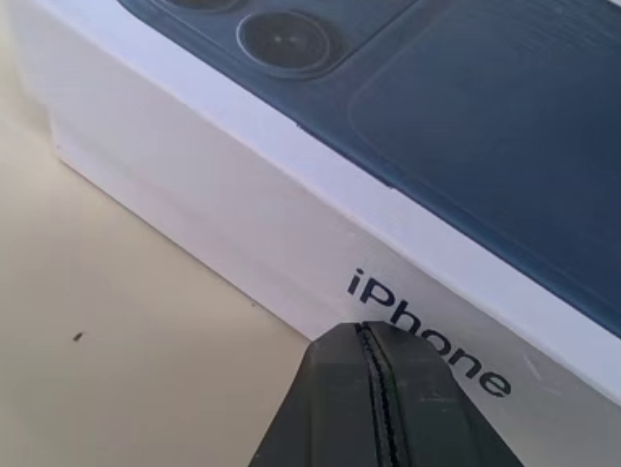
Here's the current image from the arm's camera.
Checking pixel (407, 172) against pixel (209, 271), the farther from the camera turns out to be pixel (209, 271).
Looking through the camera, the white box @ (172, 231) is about 121 millimeters away.
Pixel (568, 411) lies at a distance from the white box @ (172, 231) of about 75 millimeters.
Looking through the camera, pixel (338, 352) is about 80 millimeters away.
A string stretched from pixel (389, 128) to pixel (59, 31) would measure 54 millimeters.
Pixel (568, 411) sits 84 millimeters from the camera.
